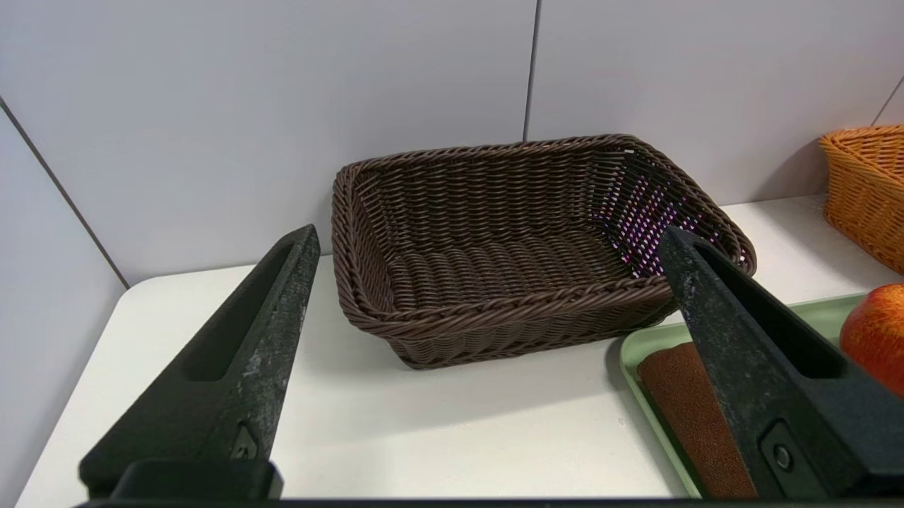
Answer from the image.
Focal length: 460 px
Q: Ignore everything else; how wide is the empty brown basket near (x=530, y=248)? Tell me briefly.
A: 0.190 m or so.
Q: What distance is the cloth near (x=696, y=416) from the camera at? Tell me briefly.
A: It's about 0.290 m away.
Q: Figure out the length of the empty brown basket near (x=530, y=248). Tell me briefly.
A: Roughly 0.298 m.
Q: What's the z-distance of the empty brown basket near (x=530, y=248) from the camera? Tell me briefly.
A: I'd say 0.466 m.
